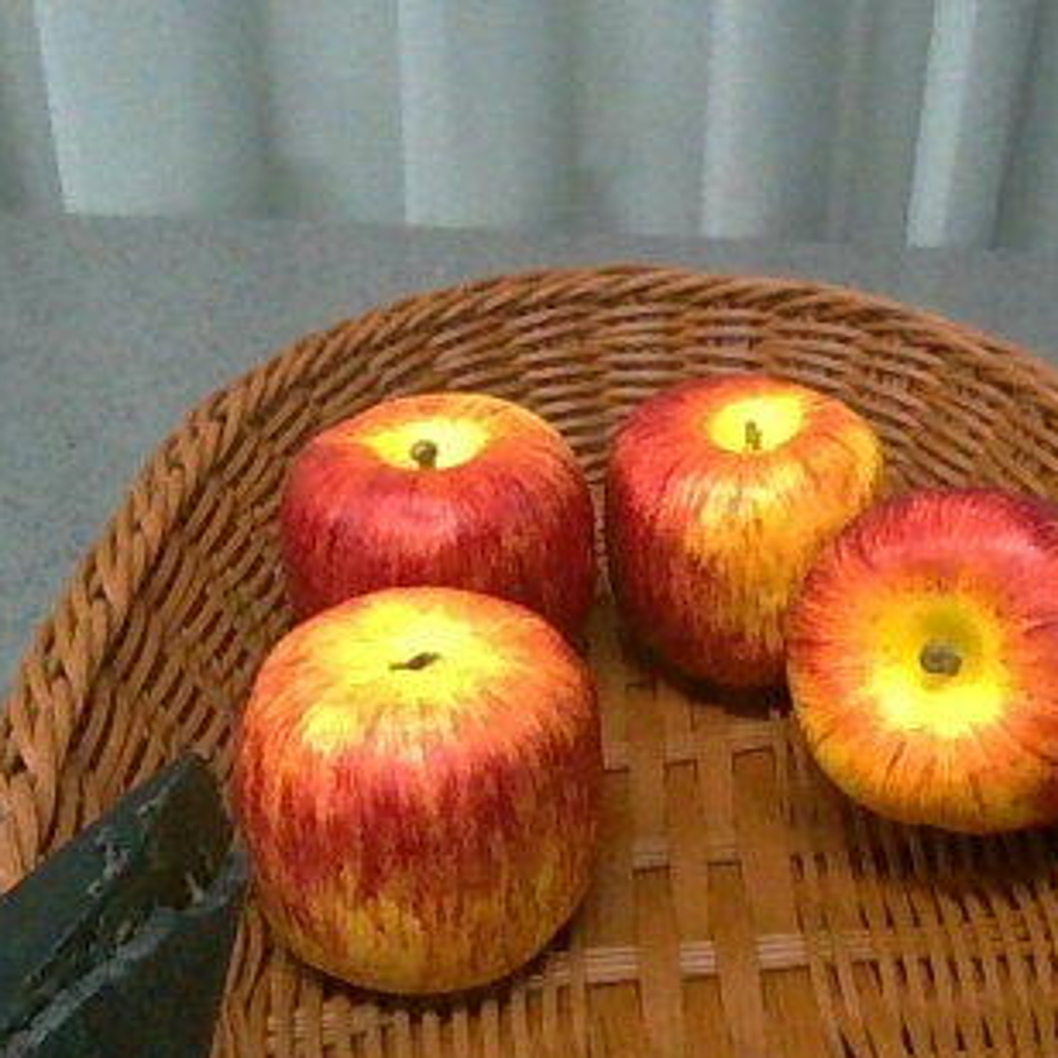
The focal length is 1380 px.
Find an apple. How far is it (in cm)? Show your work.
Location: (420, 781)
Edges: (419, 589), (419, 994)
Apparent size = 994 - 589 = 405 px
Real size: about 7.3 cm
Distance = focal length * real size / apparent size = 1380 * 7.3 / 405 = 24.9 cm
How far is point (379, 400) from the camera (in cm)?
38.9
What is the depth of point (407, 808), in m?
0.226
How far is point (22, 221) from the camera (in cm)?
64.8
